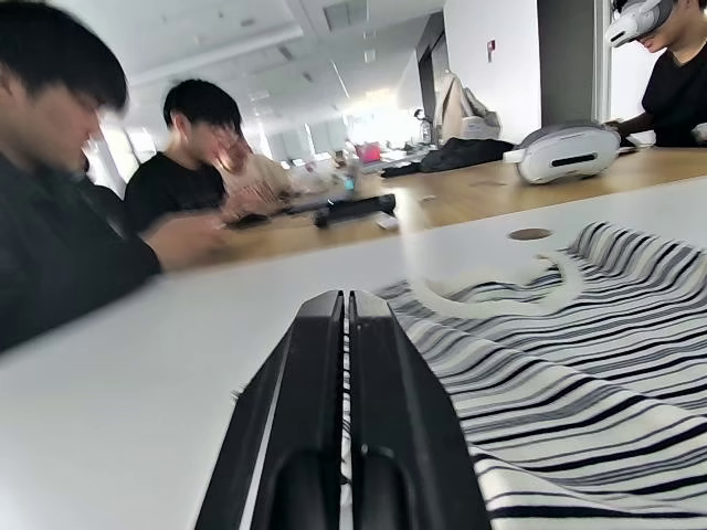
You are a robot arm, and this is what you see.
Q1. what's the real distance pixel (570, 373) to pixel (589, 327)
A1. 0.06 metres

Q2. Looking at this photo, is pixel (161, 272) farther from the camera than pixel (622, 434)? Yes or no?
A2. yes

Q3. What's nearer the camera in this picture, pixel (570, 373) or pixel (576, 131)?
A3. pixel (570, 373)

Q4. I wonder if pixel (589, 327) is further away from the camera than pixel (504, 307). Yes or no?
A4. no

